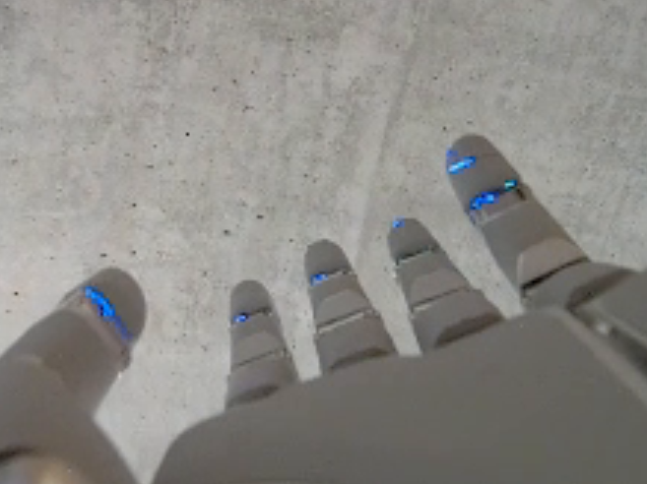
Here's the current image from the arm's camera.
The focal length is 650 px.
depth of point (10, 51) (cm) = 78.0
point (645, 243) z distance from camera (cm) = 125.2
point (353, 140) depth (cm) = 99.5
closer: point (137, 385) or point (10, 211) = point (10, 211)
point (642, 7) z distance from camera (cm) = 108.1
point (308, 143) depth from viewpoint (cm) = 97.2
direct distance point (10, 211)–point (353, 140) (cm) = 50.7
